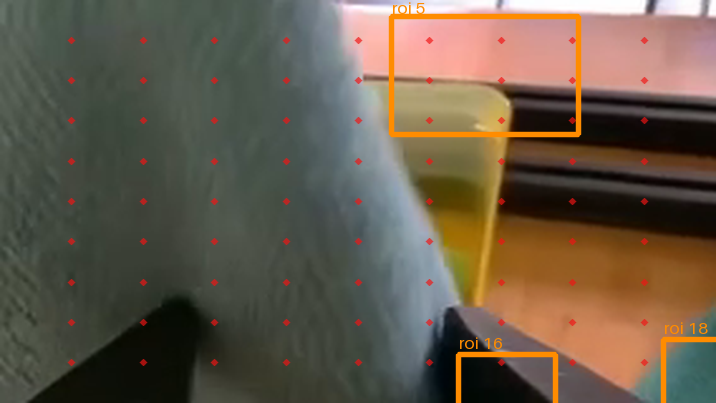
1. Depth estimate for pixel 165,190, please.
About 9.9 cm.
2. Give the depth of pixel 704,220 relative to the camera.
Pixel 704,220 sits about 35.3 cm away.
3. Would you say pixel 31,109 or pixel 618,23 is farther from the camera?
Pixel 618,23 is the more distant one.
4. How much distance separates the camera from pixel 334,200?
Pixel 334,200 sits about 9.4 cm away.
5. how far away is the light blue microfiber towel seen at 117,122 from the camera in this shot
Roughly 9.8 cm.
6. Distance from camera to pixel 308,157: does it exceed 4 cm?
Yes
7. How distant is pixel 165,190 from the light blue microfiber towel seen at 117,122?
1.0 cm or so.
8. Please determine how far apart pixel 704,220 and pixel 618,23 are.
Straight line: 15.5 cm.
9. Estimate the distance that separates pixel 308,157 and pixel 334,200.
They're about 0.6 cm apart.
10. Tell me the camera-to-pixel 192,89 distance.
Approximately 9.3 cm.
